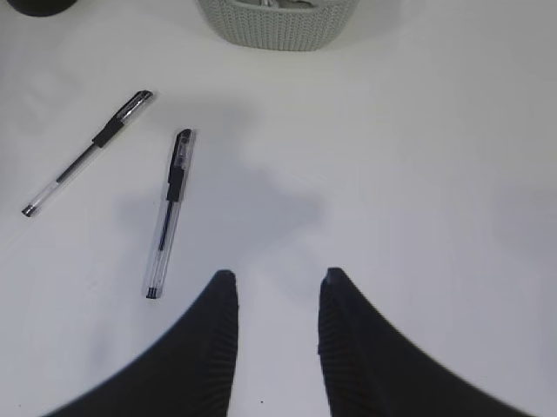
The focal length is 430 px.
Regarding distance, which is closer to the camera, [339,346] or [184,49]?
[339,346]

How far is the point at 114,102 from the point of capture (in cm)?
39.7

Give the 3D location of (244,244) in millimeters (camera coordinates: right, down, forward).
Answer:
(-30, 45, 365)

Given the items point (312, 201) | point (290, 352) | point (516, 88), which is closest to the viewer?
point (290, 352)

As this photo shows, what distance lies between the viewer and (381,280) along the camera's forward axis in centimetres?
36.0

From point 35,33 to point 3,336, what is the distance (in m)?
0.278

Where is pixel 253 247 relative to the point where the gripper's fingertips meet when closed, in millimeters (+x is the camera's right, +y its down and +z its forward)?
(-22, 21, 244)

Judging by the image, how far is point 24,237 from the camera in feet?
1.185

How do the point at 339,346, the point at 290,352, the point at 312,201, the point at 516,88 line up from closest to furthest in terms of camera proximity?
the point at 339,346 → the point at 290,352 → the point at 312,201 → the point at 516,88

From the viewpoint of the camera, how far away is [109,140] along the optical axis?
38.6 cm

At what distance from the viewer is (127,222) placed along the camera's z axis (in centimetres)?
36.7

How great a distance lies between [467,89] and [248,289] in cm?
27.9

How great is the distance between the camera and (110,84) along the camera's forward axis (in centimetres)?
40.2

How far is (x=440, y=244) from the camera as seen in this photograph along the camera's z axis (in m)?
0.370

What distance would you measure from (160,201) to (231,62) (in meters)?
0.151

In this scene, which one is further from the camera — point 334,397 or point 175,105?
point 175,105

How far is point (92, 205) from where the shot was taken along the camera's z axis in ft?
1.215

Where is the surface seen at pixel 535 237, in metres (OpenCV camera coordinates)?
(0.221, 0.039, 0.374)

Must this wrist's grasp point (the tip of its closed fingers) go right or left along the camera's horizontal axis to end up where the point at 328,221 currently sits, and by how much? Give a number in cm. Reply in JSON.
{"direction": "right", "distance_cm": 4.3}

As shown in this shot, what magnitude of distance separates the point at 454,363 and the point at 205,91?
31.8cm

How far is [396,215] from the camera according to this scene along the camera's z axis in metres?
0.376

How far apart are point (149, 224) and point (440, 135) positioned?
274 millimetres

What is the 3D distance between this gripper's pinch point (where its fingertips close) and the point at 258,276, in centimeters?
24.2

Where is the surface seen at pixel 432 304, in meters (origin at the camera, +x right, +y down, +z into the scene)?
(0.126, 0.093, 0.356)

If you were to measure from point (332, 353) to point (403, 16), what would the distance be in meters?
0.410

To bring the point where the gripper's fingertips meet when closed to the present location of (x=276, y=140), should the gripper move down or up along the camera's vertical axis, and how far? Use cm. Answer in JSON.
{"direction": "up", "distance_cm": 7.3}
